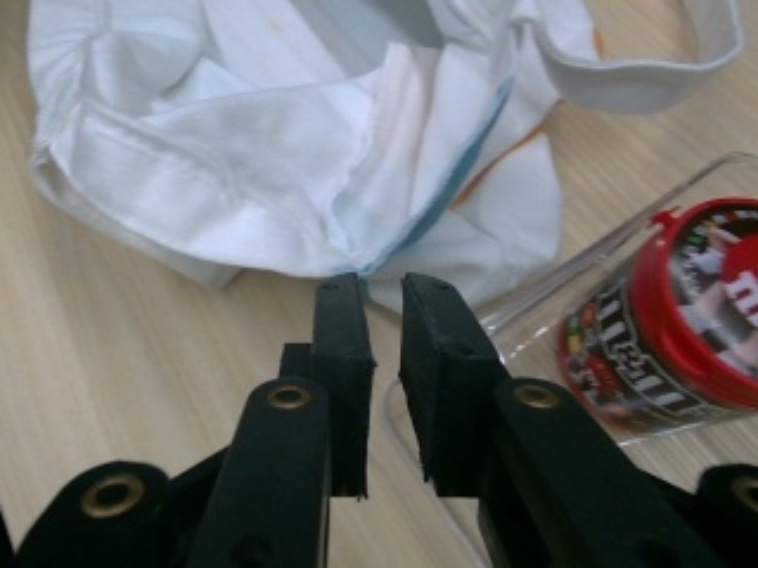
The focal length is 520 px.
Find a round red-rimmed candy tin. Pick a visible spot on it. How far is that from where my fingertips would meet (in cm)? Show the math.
Where the fingertips would meet: at (376, 313), depth: about 11.2 cm
Round red-rimmed candy tin: at (699, 337), depth: about 13.3 cm
Forward = object depth - fingertip depth = 13.3 - 11.2 = 2.1 cm
Right of the fingertips: about 8.6 cm
Down from the fingertips: about 0.7 cm
Distance = sqrt(forward^2 + right^2 + down^2) = sqrt(2.1^2 + 8.6^2 + 0.7^2) = 8.9 cm
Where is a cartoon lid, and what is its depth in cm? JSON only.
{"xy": [752, 263], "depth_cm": 13.9}
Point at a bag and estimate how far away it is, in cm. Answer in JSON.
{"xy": [292, 136], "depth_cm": 18.5}
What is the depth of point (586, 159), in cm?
26.8
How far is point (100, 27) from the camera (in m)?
0.252
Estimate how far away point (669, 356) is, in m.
0.139
